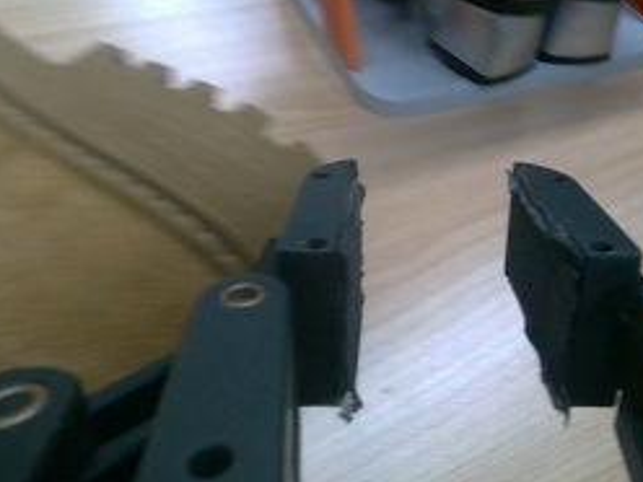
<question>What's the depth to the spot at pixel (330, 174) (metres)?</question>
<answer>The spot at pixel (330, 174) sits about 0.108m away.</answer>
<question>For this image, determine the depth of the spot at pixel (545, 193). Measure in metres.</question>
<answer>About 0.095m.</answer>
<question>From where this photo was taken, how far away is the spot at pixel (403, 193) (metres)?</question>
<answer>Estimated at 0.271m.</answer>
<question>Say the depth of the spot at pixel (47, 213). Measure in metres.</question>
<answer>About 0.149m.</answer>
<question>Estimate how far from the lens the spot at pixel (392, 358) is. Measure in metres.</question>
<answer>It's 0.219m away.</answer>
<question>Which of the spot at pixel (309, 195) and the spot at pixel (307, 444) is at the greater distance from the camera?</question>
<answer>It would be the spot at pixel (307, 444).</answer>
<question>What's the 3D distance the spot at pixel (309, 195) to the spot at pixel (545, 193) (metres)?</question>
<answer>Roughly 0.042m in a straight line.</answer>
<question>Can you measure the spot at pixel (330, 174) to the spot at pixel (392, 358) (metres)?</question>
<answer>Straight line: 0.128m.</answer>
